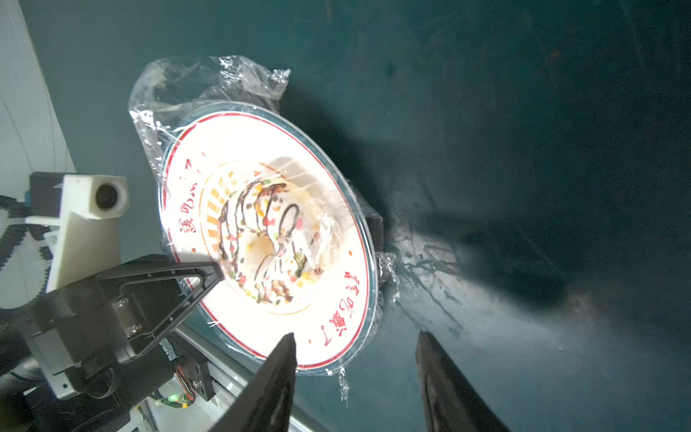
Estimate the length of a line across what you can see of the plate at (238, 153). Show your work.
True span ≈ 16.7 cm
Edges: (198, 110), (342, 364)
Apparent span = sqrt((342 - 198)^2 + (364 - 110)^2) = 292 px
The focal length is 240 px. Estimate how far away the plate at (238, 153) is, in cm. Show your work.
Distance = focal length * true span / apparent span = 240 * 16.7 / 292 = 13.7 cm
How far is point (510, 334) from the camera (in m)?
0.113
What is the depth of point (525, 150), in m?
0.094
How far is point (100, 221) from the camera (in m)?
0.174
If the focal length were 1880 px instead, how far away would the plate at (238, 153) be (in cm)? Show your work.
Distance = focal length * true span / apparent span = 1880 * 16.7 / 292 = 107.5 cm
